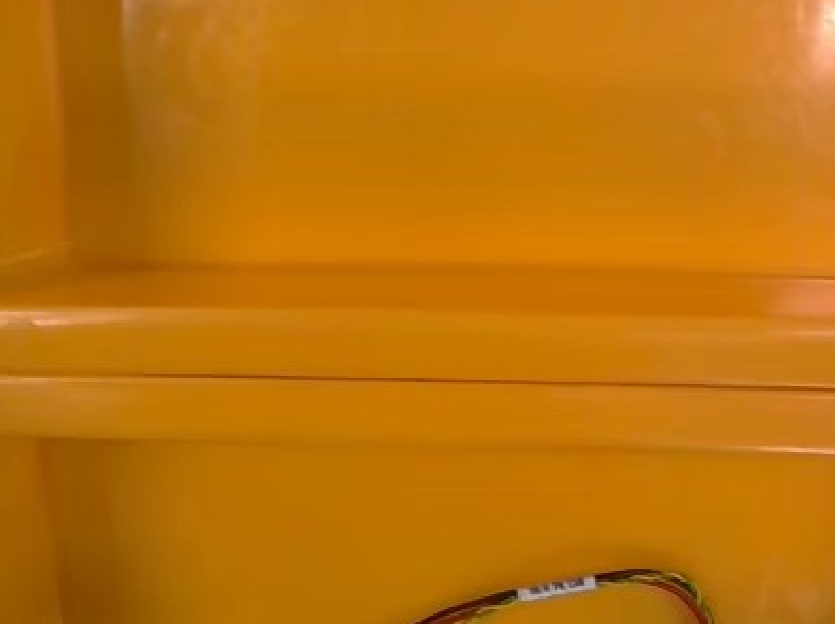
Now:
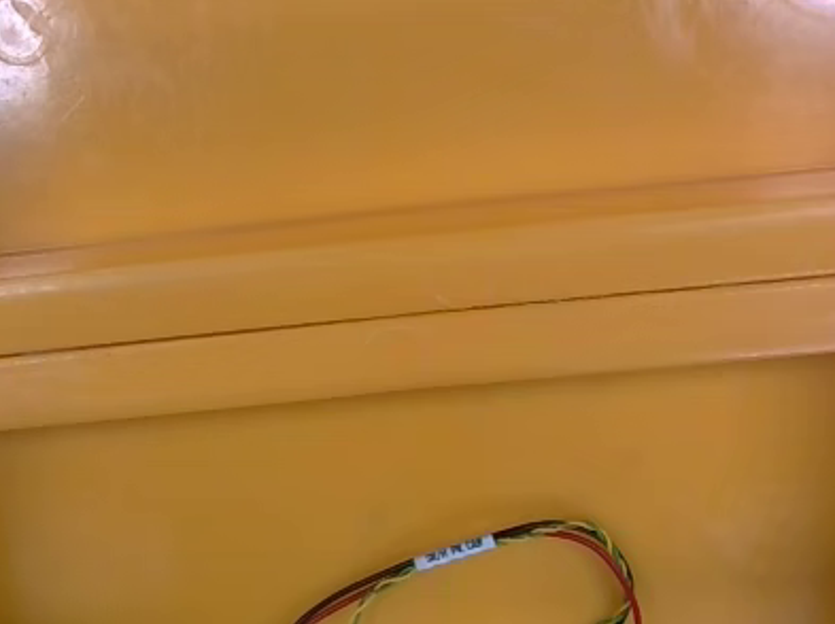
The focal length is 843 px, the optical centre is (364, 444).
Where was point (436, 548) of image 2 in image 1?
[540, 582]
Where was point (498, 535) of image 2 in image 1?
[599, 577]
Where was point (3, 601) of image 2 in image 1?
[126, 583]
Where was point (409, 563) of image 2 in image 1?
[512, 593]
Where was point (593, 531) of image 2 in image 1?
[686, 583]
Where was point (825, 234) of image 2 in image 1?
out of view
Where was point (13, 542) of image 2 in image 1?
[146, 529]
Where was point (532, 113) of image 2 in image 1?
[692, 201]
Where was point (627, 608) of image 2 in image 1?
out of view
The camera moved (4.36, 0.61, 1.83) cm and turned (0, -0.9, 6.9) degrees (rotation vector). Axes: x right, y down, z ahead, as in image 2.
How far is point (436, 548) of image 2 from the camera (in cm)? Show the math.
Match in image 1: (540, 582)
Lens distortion: small
With the camera's turn undone = (540, 582) rotated by (0, 0.9, -6.9) degrees = (569, 559)
Disparity in x = 569 − 436 = 133 px
Pixels from centre = 569 − 364 = 205 px
Depth = (focal length × move right − pixels from centre × move ahead) / disparity = (843 × 4.36 − 205 × 1.83) / 133 = (3675.48 − 375.15) / 133 = 3300.33 / 133 = 24.8 cm
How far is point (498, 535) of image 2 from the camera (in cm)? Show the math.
Match in image 1: (599, 577)
Lens distortion: small
With the camera's turn undone = (599, 577) rotated by (0, 0.9, -6.9) degrees = (628, 547)
Disparity in x = 628 − 498 = 130 px
Pixels from centre = 628 − 364 = 264 px
Depth = (focal length × move right − pixels from centre × move ahead) / disparity = (843 × 4.36 − 264 × 1.83) / 130 = (3675.48 − 483.12) / 130 = 3192.36 / 130 = 24.6 cm
